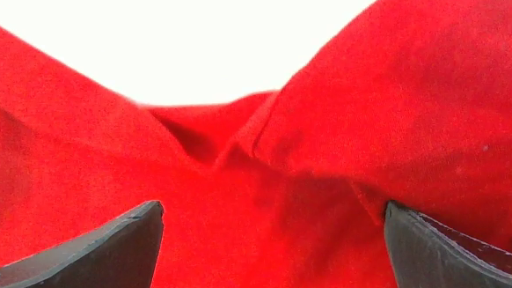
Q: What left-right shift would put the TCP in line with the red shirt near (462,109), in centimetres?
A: It comes to 6.7 centimetres to the right.
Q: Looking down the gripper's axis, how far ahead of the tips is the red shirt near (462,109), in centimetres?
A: That'd be 1.9 centimetres.
